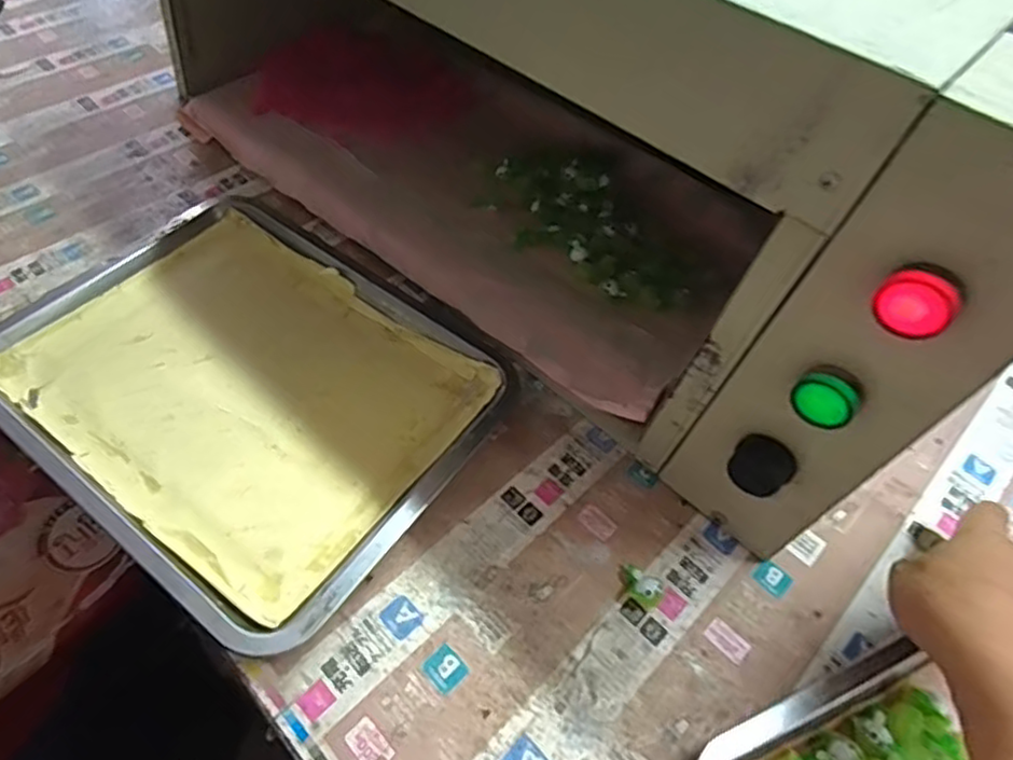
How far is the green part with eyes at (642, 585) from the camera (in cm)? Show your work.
Endpoints: (620, 574), (663, 596)
Real size ≈ 2.9 cm
Apparent size = √((663 - 620)² + (596 - 574)²) = 48 px
Focal length ≈ 680 px
Distance from the camera = focal length · real size / apparent size = 680 · 2.9 / 48 = 41.1 cm
